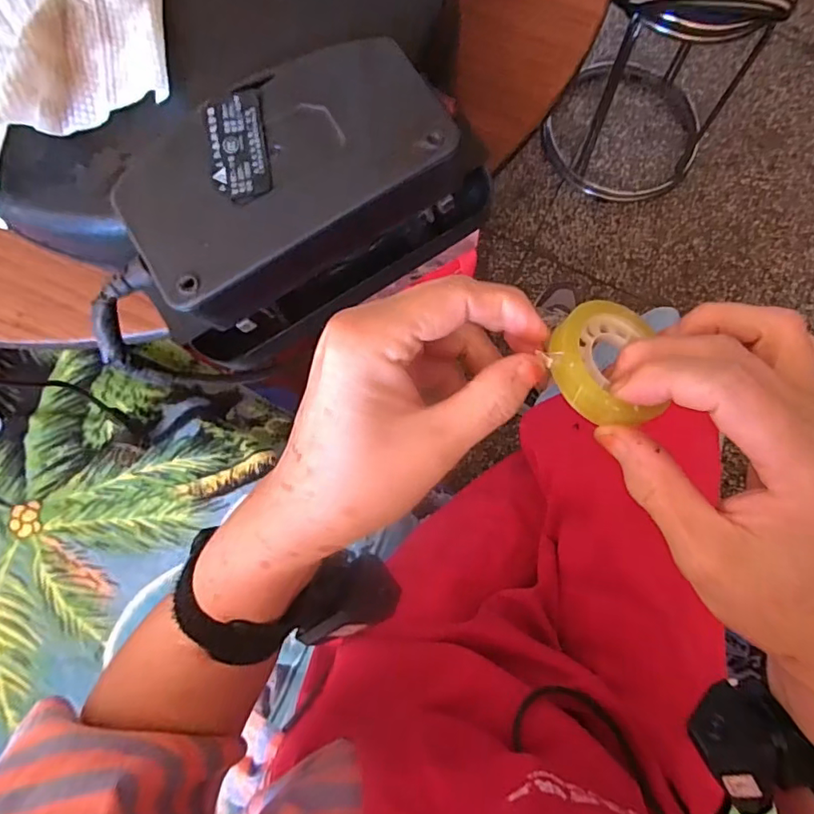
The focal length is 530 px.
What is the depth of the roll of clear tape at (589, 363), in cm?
22.5
